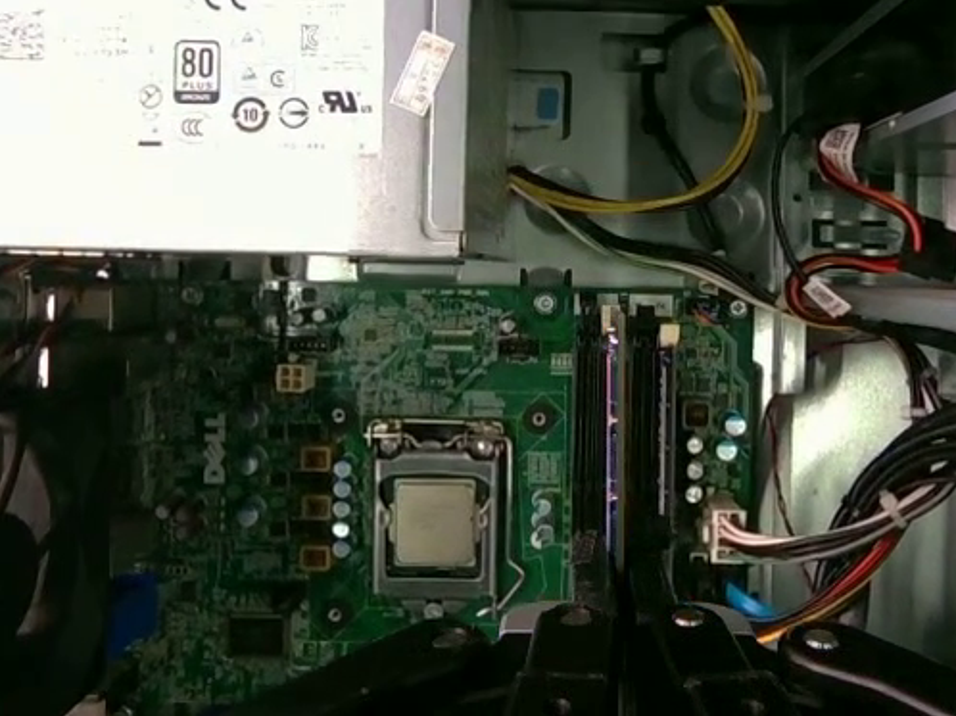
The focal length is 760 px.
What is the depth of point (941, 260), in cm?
21.1
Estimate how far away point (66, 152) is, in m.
0.143
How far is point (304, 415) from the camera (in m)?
0.284
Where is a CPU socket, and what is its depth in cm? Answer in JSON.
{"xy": [442, 469], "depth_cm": 27.9}
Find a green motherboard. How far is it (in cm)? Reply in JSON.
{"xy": [348, 450], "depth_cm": 28.3}
